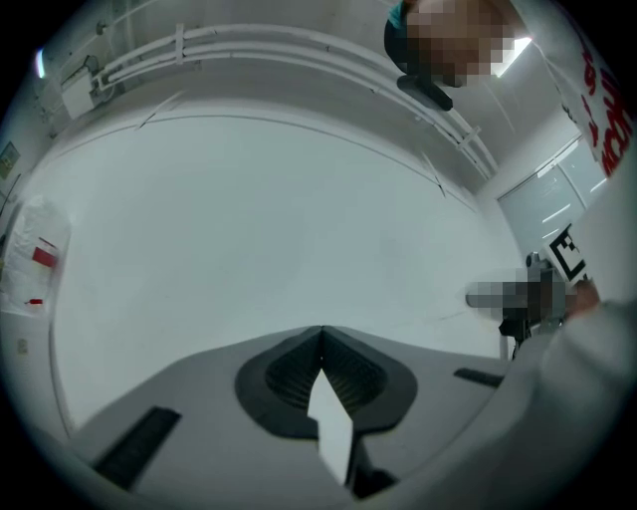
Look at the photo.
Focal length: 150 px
- what depth is pixel (x=222, y=276) at
Tell me briefly.
- Maybe 35.4 cm.
- distance camera pixel (x=293, y=218)
Tell me briefly.
- Estimated at 48.1 cm.
- How far away from the viewer does pixel (x=360, y=140) sit? Answer in a sentence.
- I'd estimate 85.6 cm.
- Who's farther from the camera here, pixel (x=336, y=218) or pixel (x=187, y=329)? Answer in a sentence.
- Pixel (x=336, y=218) is further away.
- What distance is pixel (x=293, y=201) from the camera at? Tell me briefly.
- 50.5 cm.
